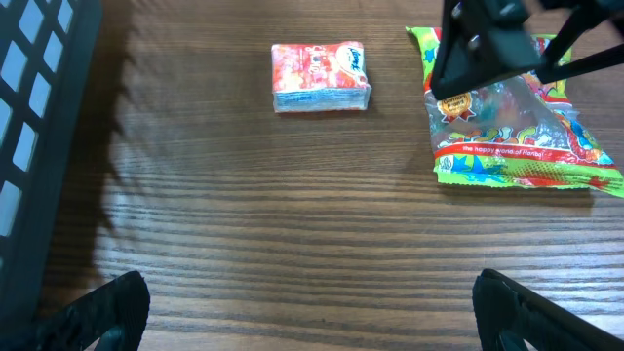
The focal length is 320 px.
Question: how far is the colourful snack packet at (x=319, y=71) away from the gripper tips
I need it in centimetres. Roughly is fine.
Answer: 18 centimetres, roughly.

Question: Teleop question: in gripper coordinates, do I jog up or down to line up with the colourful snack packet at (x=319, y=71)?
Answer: Move the gripper up.

